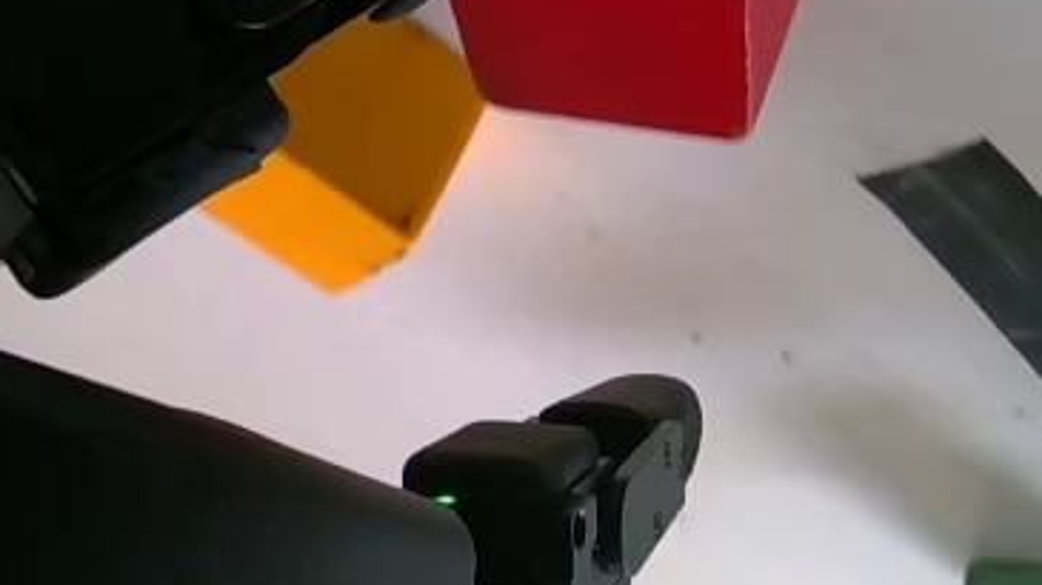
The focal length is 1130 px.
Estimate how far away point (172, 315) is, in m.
0.473
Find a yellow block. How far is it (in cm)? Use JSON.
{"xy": [386, 107], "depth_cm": 25.4}
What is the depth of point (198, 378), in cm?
51.3
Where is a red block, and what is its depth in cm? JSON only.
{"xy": [638, 9], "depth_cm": 16.2}
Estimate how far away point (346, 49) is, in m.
0.255
